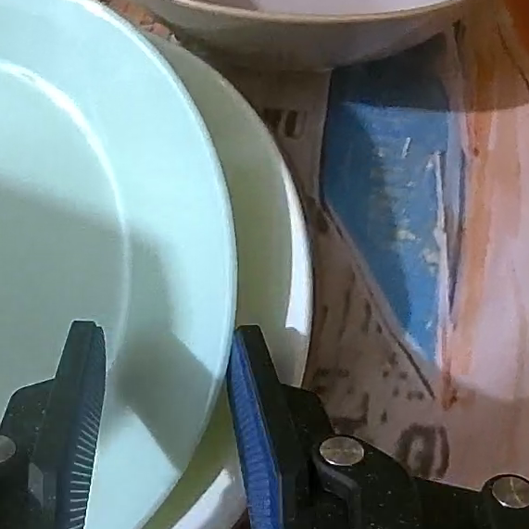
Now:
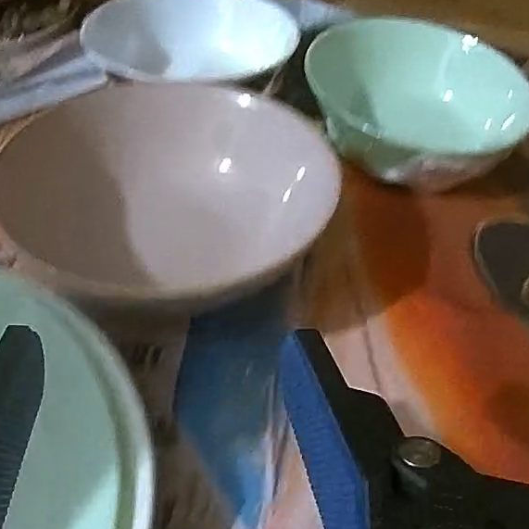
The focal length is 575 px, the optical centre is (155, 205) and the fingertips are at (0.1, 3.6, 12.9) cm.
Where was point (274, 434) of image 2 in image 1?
[448, 226]
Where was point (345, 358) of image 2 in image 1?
[514, 140]
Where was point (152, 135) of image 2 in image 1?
out of view
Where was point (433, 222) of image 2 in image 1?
out of view
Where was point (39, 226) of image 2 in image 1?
out of view
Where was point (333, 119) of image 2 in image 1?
out of view
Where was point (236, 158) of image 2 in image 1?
out of view
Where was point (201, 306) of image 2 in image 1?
[343, 57]
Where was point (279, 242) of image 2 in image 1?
out of view
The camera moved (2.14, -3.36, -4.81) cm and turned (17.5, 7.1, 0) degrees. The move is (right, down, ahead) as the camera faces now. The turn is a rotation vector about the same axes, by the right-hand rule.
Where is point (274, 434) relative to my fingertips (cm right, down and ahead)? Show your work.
Match in image 1: (448, 226)
Lens distortion: too large to triangulate
Depth ≈ 20.4 cm
Right of the camera ≈ 4.5 cm
Down from the camera ≈ 8.7 cm
From the fingertips = (right, down, depth) - fingertips = (4.5, 8.7, 20.4) - (0.1, 3.6, 12.9) = (4.4, 5.1, 7.5) cm
Would closing now pinch that exact spot? no
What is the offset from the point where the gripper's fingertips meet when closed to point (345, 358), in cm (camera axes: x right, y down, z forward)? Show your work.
Match in image 1: (514, 140)
Lens distortion: too large to triangulate
Depth ≈ 22.8 cm
Right of the camera ≈ 8.0 cm
Down from the camera ≈ 6.5 cm
From the fingertips = (right, down, depth) - fingertips = (8.0, 6.5, 22.8) - (0.1, 3.6, 12.9) = (7.9, 2.9, 9.9) cm
Would closing now pinch that exact spot? no
